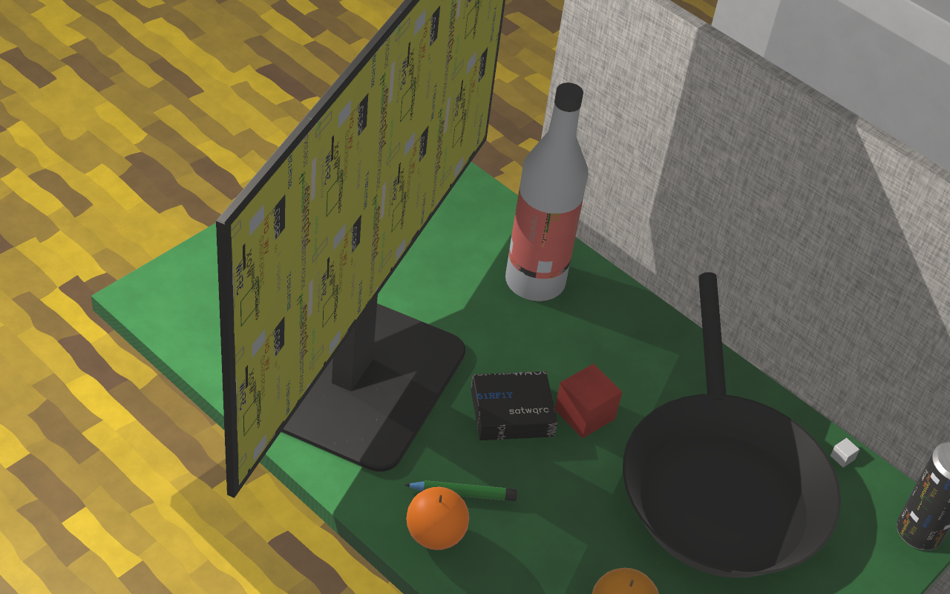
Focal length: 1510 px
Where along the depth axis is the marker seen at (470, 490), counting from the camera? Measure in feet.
5.4
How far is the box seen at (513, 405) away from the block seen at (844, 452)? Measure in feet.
1.3
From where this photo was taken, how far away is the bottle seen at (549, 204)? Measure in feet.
5.7
